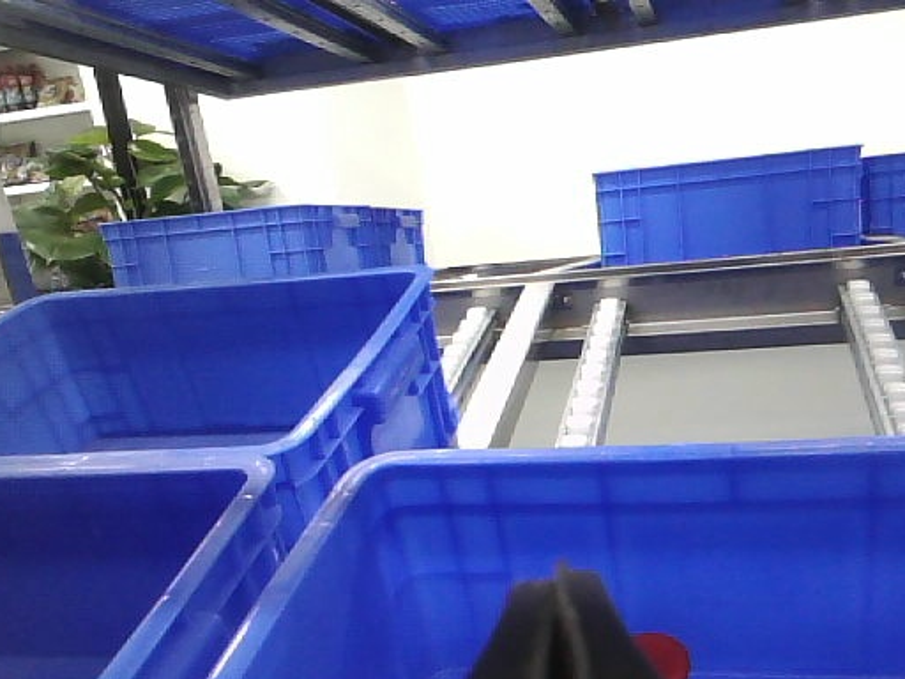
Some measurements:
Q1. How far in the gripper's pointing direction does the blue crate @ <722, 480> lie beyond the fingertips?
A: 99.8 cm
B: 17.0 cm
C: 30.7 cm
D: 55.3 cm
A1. C

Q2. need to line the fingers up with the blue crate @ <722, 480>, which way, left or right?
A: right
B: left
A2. A

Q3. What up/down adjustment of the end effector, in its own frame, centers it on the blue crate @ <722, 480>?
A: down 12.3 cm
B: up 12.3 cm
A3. A

